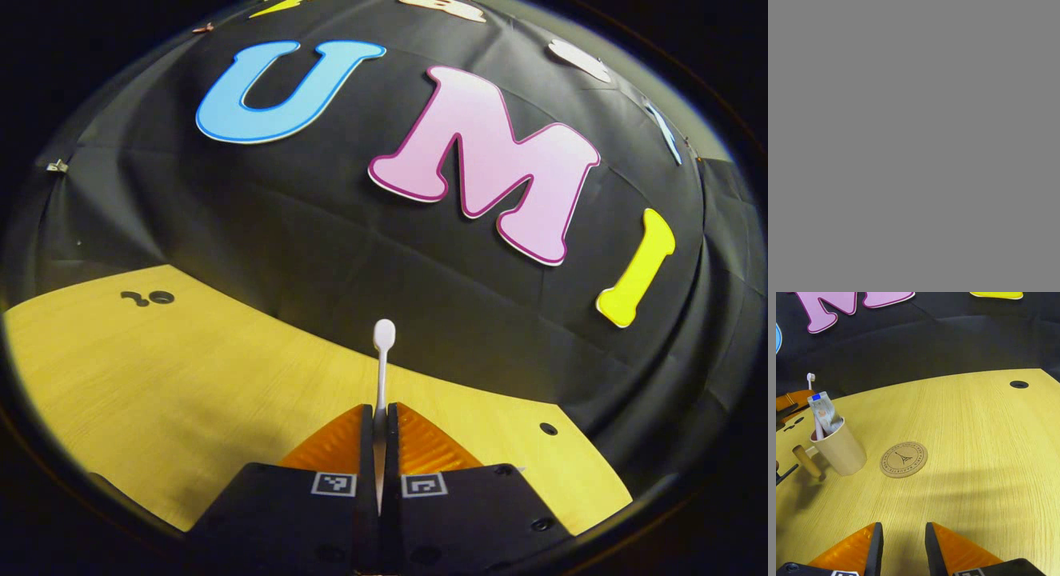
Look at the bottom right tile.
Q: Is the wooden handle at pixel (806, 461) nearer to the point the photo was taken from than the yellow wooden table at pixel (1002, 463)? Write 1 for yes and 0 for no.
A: 0
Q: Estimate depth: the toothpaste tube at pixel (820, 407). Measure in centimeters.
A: Close to 28.4 cm.
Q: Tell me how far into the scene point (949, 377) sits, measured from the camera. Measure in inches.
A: Around 23.6 in.
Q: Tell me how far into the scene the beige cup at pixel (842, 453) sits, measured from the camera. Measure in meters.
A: Roughly 0.305 m.
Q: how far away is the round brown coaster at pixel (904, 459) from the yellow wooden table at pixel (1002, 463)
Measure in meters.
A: It comes to 0.167 m.
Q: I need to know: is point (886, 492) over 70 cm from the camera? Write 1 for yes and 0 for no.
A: 0
